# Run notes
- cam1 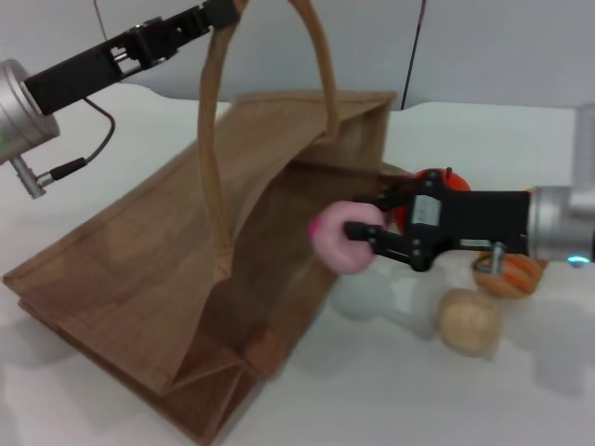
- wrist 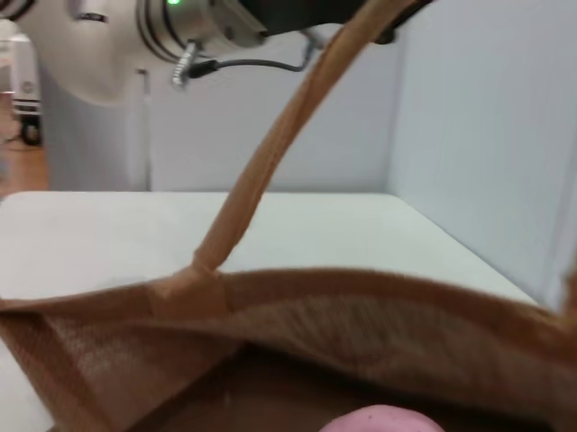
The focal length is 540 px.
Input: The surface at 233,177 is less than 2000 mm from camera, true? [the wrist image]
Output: yes
